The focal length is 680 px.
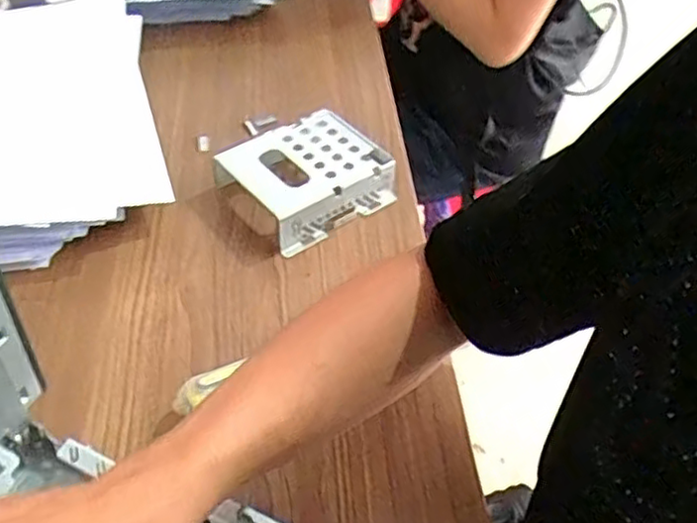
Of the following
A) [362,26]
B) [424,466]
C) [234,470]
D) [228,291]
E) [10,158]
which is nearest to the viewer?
[234,470]

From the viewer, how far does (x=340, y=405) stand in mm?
348

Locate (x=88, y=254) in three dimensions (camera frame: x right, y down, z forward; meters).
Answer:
(-0.213, -0.006, 0.549)

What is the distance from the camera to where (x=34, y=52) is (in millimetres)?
829

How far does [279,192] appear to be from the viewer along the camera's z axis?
0.579 metres

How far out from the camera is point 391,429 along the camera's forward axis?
0.460 metres

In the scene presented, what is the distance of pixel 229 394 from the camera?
0.329m

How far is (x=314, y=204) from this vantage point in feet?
1.862

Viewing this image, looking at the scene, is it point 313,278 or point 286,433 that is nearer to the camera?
point 286,433

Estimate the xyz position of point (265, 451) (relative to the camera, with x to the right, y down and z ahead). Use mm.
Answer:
(-39, 89, 318)

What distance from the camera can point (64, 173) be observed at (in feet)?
3.631

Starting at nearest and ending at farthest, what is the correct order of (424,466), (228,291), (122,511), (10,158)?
(122,511)
(424,466)
(228,291)
(10,158)

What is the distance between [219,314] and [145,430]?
0.364 ft

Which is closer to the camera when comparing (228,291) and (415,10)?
(228,291)

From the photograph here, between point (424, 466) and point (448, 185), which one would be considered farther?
point (448, 185)

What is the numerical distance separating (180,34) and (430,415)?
0.575 m

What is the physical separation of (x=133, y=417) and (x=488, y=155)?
0.724 metres

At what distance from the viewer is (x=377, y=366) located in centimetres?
36.4

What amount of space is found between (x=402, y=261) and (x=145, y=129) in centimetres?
94.3

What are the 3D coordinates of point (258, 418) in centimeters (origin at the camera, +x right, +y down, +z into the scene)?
(-4.2, 7.3, 31.8)

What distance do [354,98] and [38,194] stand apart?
619 millimetres

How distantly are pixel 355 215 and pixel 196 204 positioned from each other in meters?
0.142

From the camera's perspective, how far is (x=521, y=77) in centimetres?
99.6
